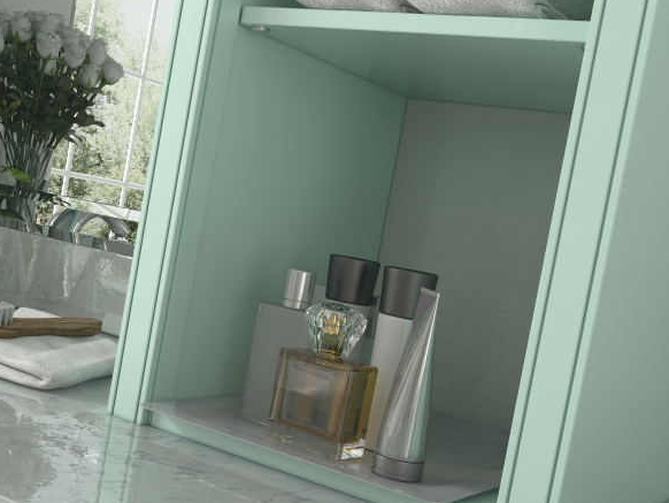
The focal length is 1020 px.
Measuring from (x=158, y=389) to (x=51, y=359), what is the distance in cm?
17

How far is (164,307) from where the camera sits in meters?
1.06

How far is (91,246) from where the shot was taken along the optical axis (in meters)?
1.70

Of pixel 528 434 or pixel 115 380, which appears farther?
pixel 115 380

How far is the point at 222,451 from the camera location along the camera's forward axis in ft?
3.31

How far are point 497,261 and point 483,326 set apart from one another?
86 mm

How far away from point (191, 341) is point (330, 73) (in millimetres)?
379

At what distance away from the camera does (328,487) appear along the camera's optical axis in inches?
37.3

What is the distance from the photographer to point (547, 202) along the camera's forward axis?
1308 mm

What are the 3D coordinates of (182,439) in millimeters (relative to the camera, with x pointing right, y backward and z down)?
(-156, -1033, 192)

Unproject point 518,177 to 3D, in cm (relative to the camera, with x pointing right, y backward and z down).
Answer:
(24, -133, -9)

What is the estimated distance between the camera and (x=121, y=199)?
66.3 inches

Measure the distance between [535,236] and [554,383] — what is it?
0.50 metres

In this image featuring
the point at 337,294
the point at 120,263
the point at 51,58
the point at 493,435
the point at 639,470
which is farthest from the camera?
the point at 51,58

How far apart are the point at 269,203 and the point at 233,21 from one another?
22 cm

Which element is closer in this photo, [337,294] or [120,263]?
[337,294]

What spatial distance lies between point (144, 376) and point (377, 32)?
0.43 metres

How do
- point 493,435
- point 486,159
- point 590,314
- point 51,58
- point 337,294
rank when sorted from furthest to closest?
point 51,58 → point 486,159 → point 493,435 → point 337,294 → point 590,314

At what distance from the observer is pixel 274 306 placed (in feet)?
13.9

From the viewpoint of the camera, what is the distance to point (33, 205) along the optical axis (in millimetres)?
1772

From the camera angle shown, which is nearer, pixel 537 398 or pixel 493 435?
pixel 537 398

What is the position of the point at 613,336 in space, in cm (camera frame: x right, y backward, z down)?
(24, -87, 7)

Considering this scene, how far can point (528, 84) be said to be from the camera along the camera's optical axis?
115cm
